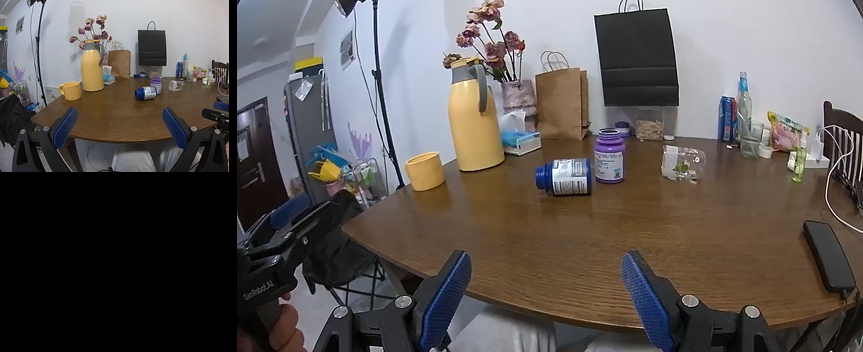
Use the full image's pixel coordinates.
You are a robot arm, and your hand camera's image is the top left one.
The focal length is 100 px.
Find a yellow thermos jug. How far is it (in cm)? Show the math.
Location: (92, 65)
Opposite edges: (80, 65), (102, 65)
Apparent size = 102 - 80 = 22 px
Physical size ~ 12.9 cm
Distance from the camera = focal length * physical size / apparent size = 100 * 12.9 / 22 = 58.6 cm
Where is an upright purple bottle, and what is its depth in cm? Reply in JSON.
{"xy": [156, 84], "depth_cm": 50.7}
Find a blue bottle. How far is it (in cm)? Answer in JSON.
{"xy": [145, 93], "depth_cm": 43.7}
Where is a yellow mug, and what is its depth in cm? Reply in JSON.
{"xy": [71, 90], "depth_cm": 44.5}
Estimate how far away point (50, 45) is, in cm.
98.6
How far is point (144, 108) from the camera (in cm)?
39.0
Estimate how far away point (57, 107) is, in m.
0.377
